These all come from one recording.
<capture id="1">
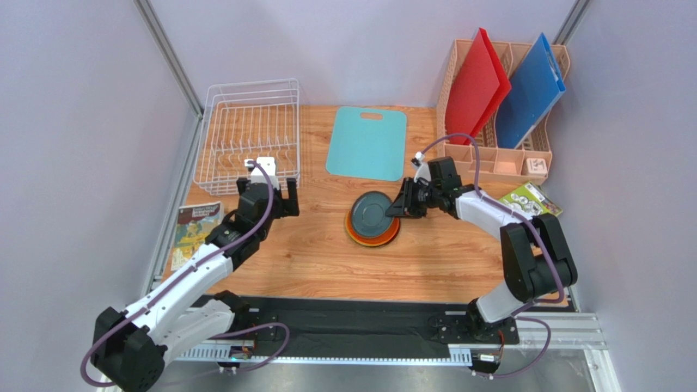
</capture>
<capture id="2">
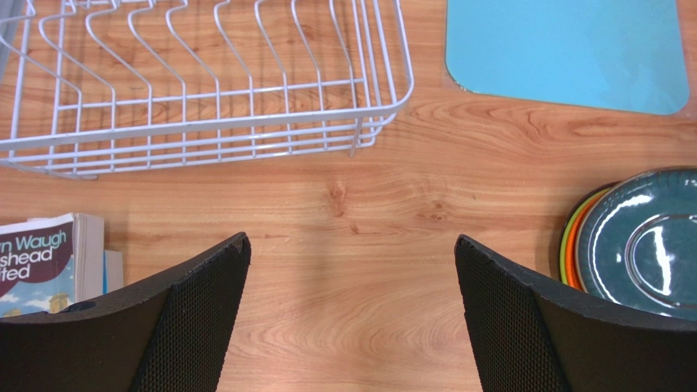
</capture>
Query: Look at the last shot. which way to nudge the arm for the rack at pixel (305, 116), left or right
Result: Left
